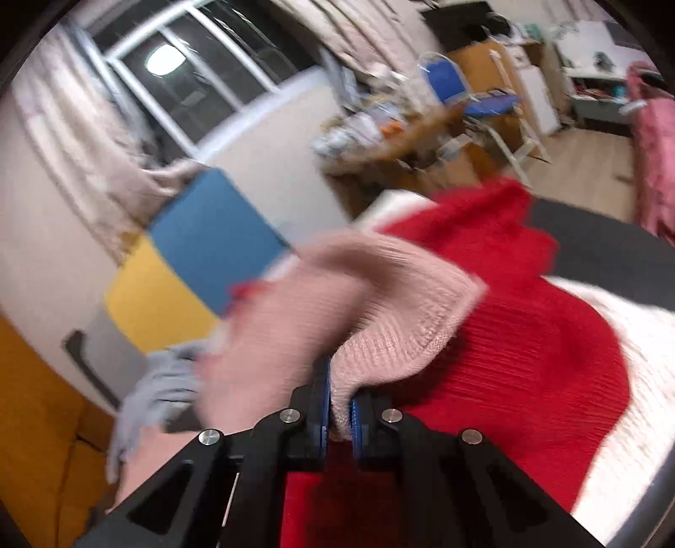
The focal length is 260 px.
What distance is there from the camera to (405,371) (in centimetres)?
9.4

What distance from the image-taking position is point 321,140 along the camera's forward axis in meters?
1.022

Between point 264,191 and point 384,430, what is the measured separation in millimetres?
1212

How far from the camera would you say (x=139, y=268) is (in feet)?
2.621

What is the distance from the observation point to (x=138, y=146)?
68.9 centimetres

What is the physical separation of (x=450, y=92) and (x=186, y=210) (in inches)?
58.44

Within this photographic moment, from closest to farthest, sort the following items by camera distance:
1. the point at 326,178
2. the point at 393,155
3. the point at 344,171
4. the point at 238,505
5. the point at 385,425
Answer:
1. the point at 238,505
2. the point at 385,425
3. the point at 393,155
4. the point at 344,171
5. the point at 326,178

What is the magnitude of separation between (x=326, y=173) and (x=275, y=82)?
0.592 meters

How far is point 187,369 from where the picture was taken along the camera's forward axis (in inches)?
30.68

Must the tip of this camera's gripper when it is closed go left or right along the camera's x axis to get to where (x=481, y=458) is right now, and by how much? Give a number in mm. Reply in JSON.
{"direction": "right", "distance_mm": 38}

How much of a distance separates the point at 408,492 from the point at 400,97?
4.060ft

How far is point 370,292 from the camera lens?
110 mm

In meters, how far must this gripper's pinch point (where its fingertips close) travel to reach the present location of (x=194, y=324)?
0.942

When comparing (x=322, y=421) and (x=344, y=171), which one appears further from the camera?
(x=344, y=171)

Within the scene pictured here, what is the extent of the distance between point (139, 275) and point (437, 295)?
1.076 metres

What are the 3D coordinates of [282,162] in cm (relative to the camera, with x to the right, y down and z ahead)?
(-24.7, -62.1, 108.0)

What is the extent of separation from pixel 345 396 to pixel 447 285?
0.058 metres

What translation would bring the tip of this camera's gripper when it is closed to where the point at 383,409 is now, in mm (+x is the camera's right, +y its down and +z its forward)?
(15, 1, -52)

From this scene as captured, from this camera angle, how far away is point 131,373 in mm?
854

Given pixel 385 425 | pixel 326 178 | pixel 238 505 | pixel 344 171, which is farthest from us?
pixel 326 178

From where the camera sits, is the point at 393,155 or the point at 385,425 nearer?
the point at 385,425

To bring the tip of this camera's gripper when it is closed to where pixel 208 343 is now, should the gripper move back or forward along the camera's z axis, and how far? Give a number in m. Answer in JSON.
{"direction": "forward", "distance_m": 0.689}

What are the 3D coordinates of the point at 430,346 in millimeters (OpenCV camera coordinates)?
(37, 20, 95)

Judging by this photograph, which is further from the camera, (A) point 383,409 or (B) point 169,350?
(B) point 169,350

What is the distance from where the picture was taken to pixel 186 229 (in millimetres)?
825

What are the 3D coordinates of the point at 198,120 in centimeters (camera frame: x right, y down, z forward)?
(-66.1, -85.0, 91.3)

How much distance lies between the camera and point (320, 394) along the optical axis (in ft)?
0.279
